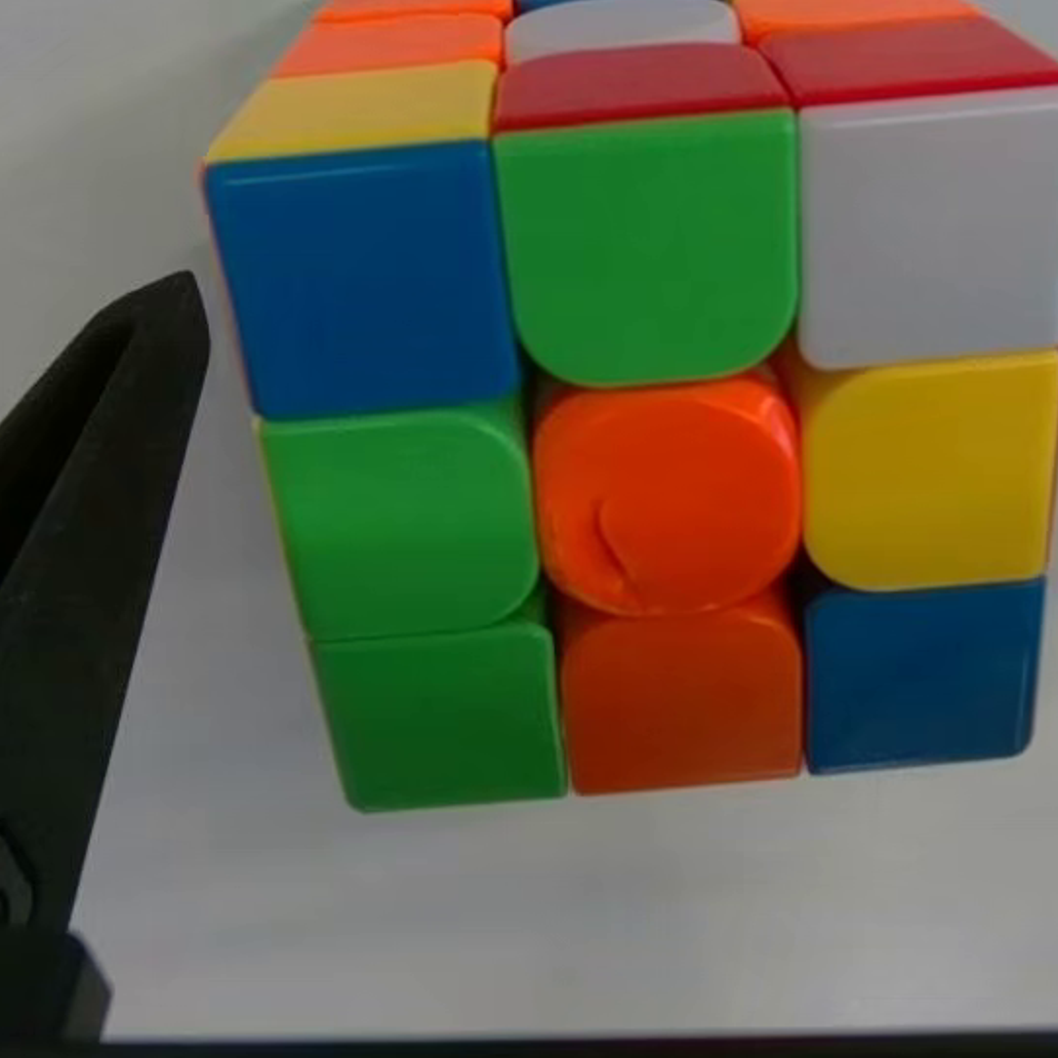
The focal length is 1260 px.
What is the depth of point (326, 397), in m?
0.084
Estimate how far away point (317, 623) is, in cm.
9.3
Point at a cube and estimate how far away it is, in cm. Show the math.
Position in the image: (397, 485)
Edge pixels: (282, 534), (531, 508)
Apparent size = sqrt((531 - 282)^2 + (534 - 508)^2) = 250 px
Real size ≈ 1.8 cm
Depth = focal length * real size / apparent size = 1260 * 1.8 / 250 = 9.1 cm
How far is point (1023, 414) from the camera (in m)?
0.087
